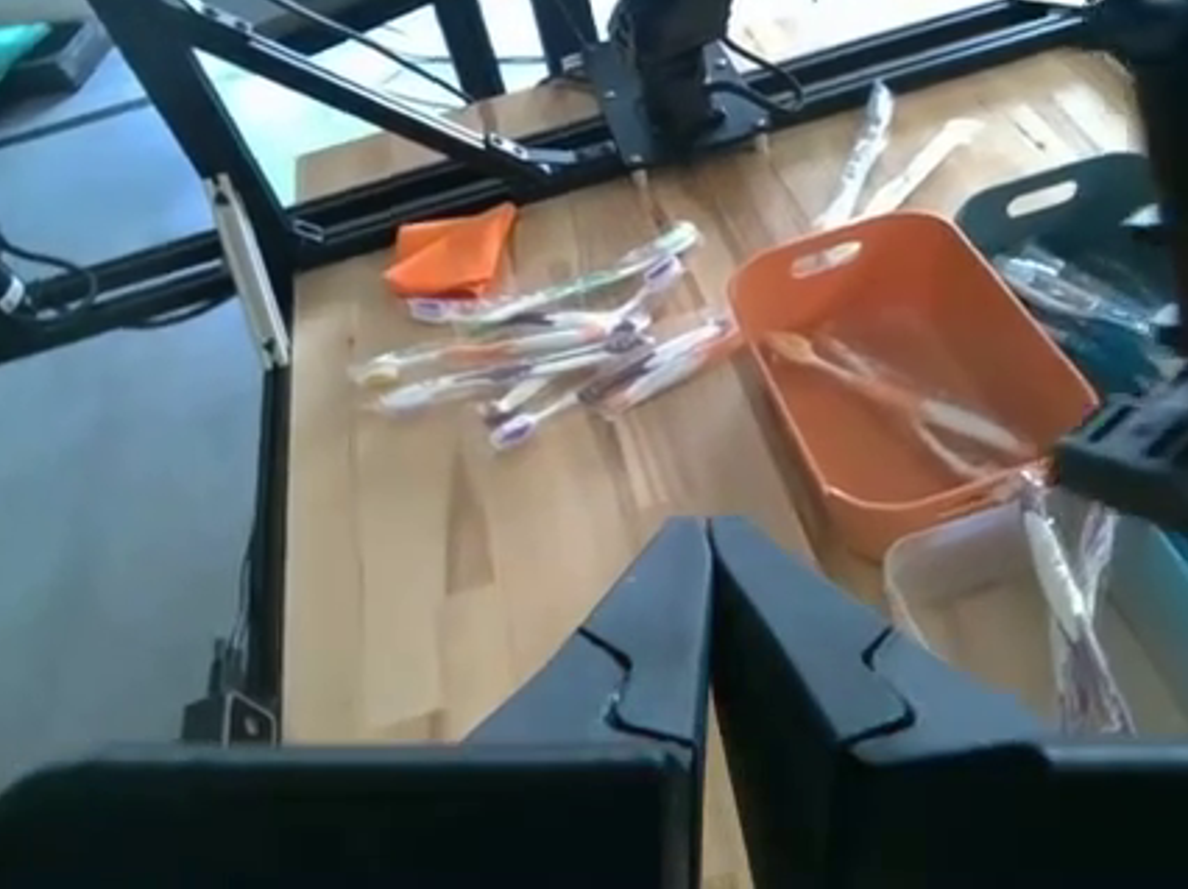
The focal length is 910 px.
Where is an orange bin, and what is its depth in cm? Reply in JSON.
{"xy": [888, 282], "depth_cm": 59.6}
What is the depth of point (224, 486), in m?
1.807
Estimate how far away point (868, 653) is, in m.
0.070
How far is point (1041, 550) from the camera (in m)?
0.420
